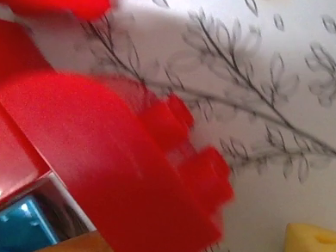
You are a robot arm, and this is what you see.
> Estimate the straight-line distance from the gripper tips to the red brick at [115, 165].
4.5 cm.
